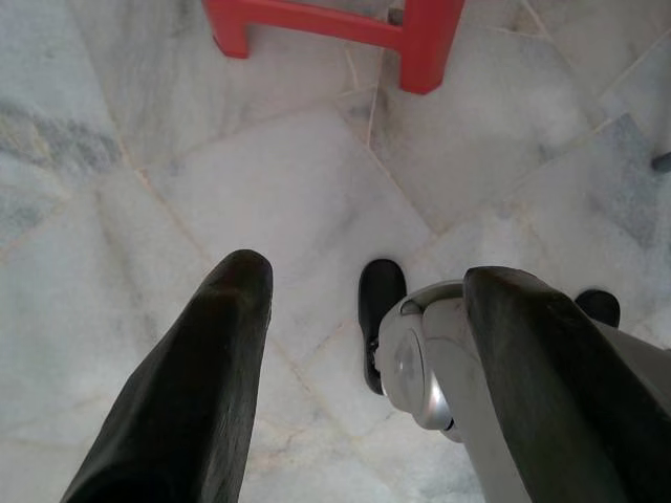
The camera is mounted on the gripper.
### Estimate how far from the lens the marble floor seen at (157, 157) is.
~64.0 centimeters

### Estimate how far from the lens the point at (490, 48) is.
~63.1 centimeters

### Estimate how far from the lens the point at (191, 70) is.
~63.6 centimeters

